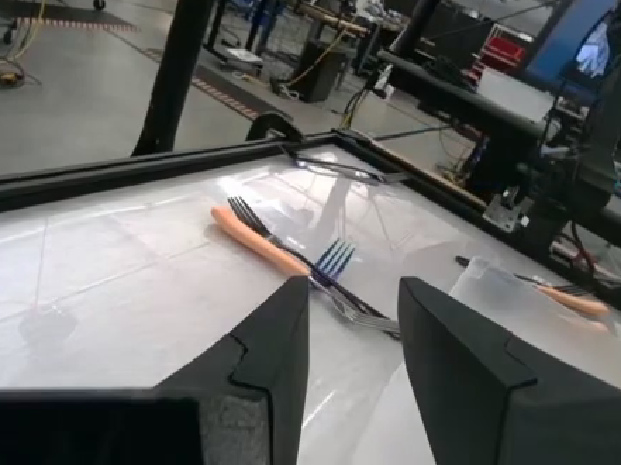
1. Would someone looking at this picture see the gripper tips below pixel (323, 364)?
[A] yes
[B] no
B
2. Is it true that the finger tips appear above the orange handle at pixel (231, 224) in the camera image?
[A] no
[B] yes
A
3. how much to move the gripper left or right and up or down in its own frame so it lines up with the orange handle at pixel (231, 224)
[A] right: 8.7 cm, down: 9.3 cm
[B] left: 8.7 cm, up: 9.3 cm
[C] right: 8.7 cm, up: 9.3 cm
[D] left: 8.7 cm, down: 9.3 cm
D
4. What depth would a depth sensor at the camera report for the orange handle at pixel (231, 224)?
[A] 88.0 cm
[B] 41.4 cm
B
